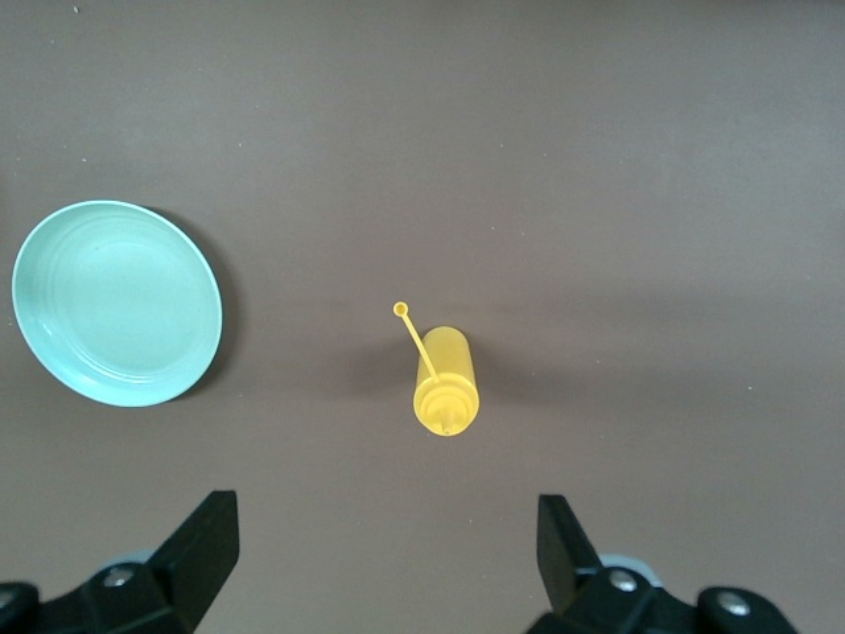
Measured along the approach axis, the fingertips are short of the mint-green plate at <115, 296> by 341 mm.
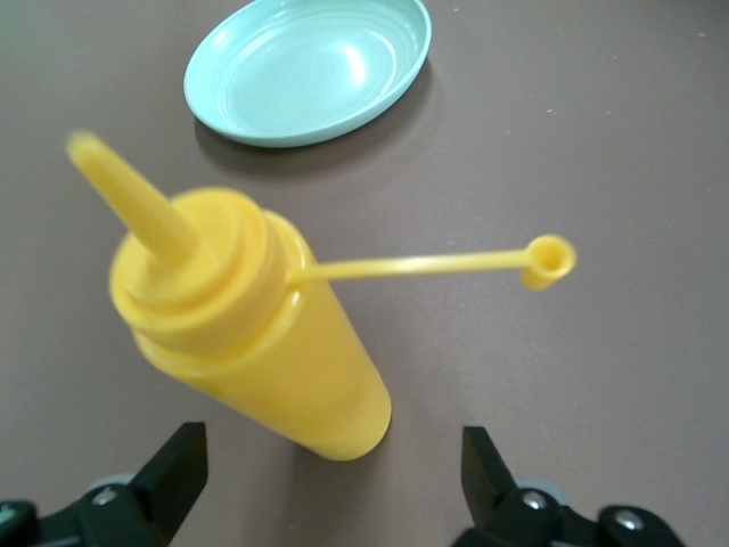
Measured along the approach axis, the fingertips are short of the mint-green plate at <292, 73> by 225 mm.
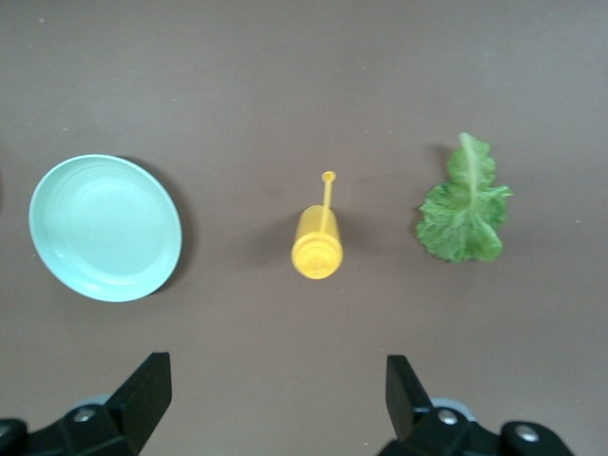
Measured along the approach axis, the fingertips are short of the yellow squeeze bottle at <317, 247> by 181 mm.
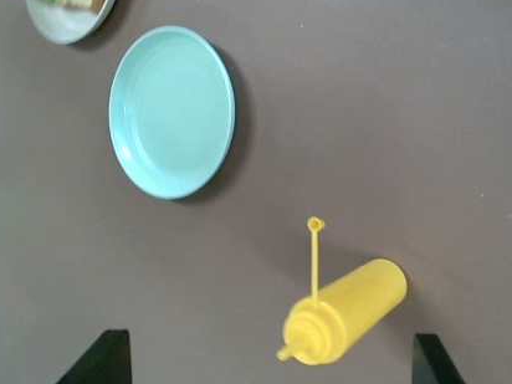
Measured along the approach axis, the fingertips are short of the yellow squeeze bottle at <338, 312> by 167 mm.
